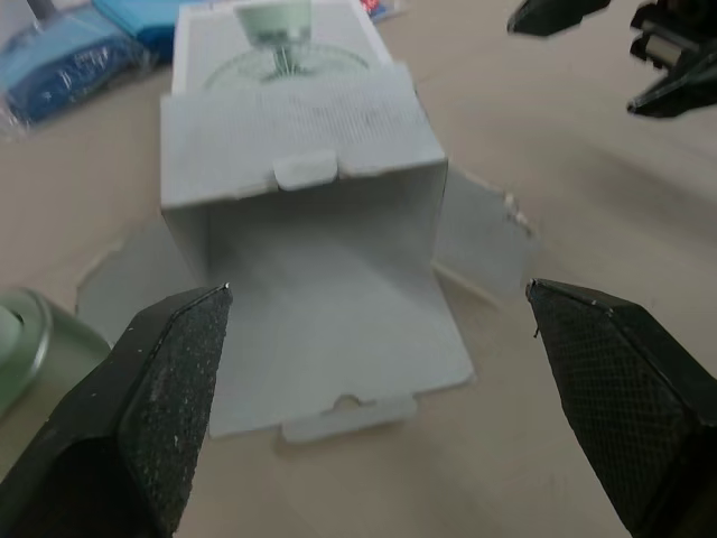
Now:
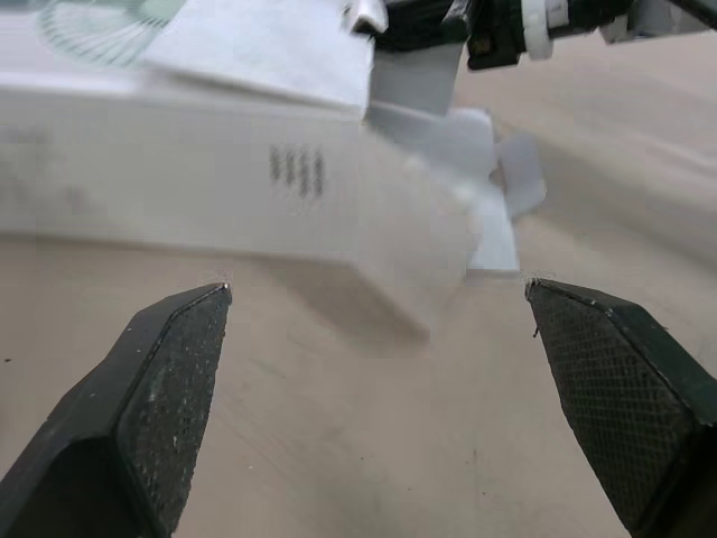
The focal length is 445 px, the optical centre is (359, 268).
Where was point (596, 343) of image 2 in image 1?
on the gripper
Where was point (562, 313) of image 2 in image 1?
on the gripper
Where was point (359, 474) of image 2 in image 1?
[463, 493]
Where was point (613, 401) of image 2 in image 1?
on the gripper
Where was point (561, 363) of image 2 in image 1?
on the gripper
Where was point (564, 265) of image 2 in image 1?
hidden
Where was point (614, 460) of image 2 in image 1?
on the gripper
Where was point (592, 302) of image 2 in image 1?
on the gripper
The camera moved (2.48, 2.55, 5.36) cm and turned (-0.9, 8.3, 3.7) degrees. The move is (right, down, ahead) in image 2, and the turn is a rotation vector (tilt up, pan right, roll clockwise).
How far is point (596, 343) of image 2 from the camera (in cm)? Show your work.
In image 1: it moves with the camera, so can't triangulate
Depth by eye ≈ 7.6 cm
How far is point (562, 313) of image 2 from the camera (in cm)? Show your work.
In image 1: it moves with the camera, so can't triangulate
Depth by eye ≈ 8.9 cm
